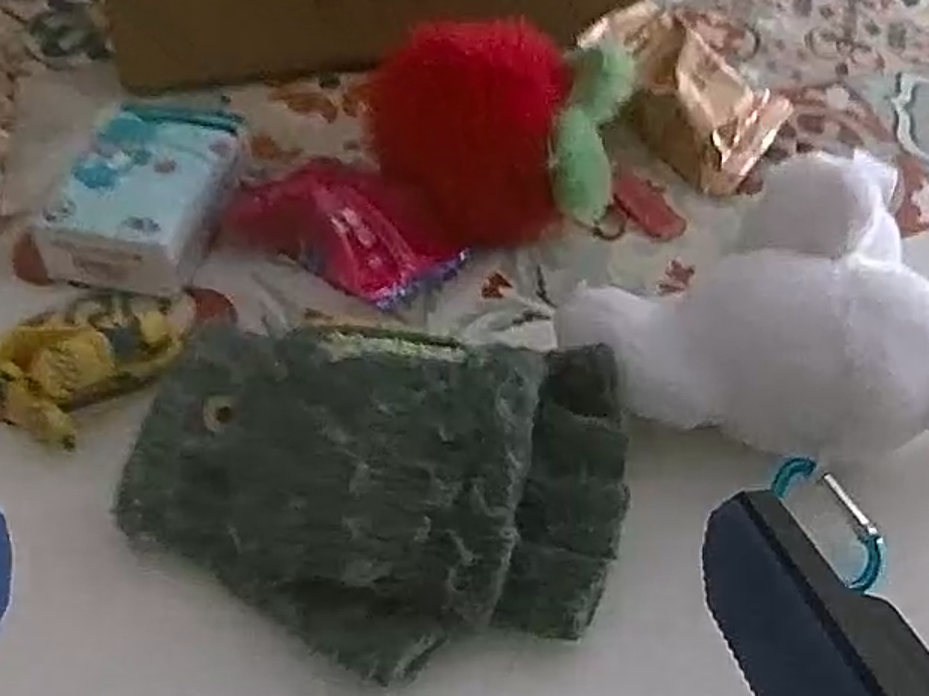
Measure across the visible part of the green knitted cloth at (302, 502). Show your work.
True size ~ 12.9 cm
Edge pixels: (115, 491), (625, 521)
Size in pixels = sqrt((625 - 115)**2 + (521 - 491)**2) = 511 px
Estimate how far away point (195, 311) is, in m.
0.30
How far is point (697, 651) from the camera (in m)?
0.20
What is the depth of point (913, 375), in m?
0.21
